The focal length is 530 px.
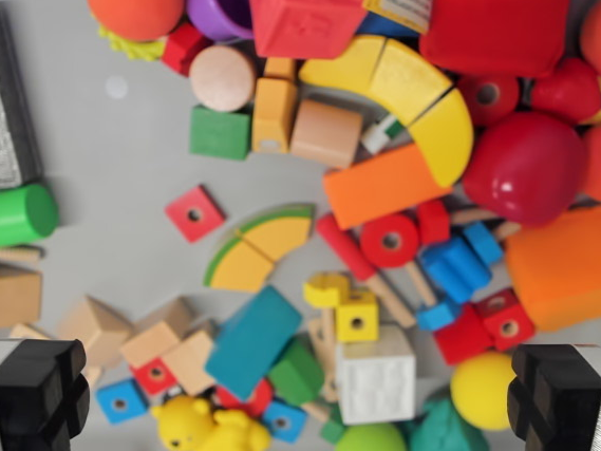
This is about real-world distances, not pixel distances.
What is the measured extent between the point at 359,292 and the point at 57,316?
0.811 feet

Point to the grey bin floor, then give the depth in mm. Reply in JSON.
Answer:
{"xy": [115, 192], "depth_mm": 434}

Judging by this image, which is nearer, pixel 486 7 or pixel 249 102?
pixel 486 7

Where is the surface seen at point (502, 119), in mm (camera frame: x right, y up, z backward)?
(138, 72, -374)

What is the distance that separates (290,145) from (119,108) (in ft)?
0.431

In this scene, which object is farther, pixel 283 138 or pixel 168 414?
pixel 168 414

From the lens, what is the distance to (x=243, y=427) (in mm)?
459

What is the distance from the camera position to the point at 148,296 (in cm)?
46.0

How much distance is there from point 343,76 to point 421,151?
73mm

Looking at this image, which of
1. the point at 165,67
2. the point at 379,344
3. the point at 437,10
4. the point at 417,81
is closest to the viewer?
the point at 437,10

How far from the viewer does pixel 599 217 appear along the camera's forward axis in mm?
400

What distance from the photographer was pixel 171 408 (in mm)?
458

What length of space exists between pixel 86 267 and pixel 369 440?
0.266m

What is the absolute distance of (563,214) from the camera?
1.345ft

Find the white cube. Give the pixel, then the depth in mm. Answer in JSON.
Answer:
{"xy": [376, 375], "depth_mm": 415}

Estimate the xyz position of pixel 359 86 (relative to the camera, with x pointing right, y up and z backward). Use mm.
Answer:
(41, 94, -373)

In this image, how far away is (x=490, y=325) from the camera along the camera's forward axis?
1.398 feet

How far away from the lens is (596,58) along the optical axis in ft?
1.203

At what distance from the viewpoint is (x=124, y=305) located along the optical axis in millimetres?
464
